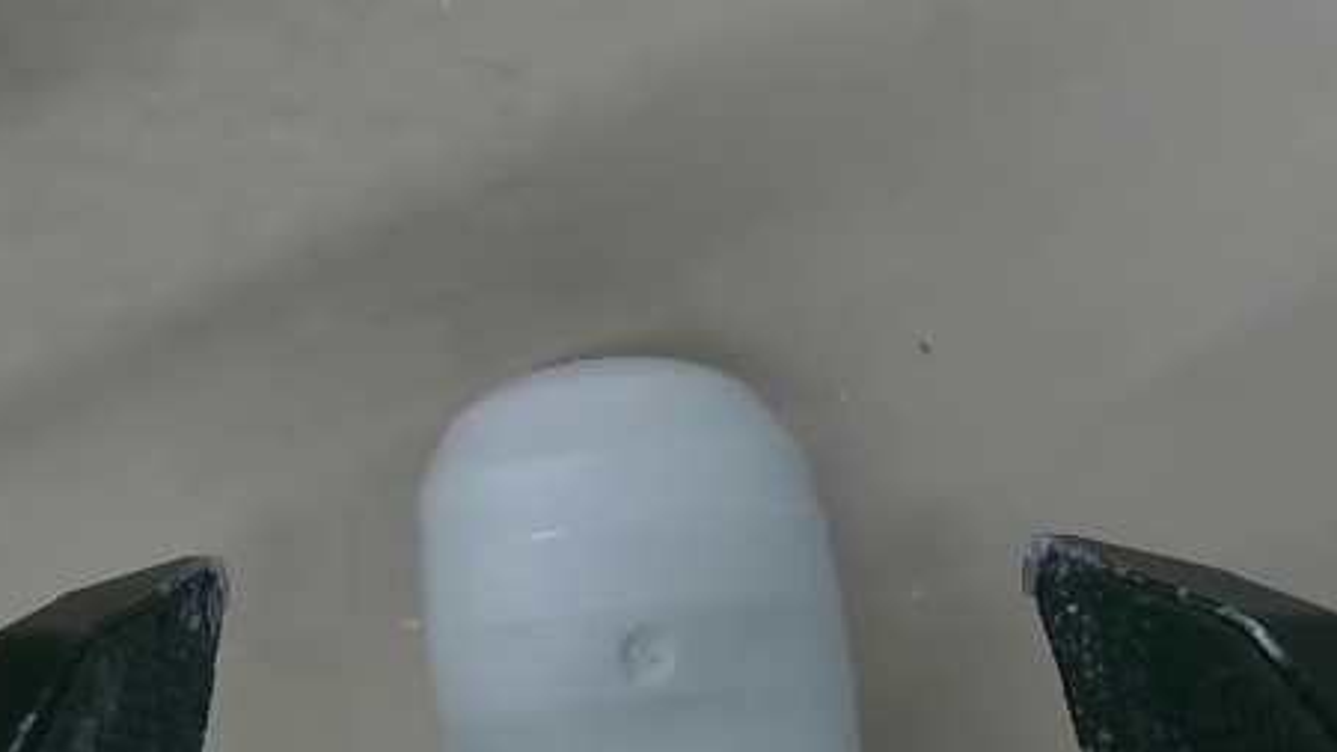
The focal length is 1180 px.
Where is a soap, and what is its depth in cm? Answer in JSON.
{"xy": [640, 664], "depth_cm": 10.9}
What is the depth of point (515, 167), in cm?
13.5
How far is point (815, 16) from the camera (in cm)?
13.8
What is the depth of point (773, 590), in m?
0.115
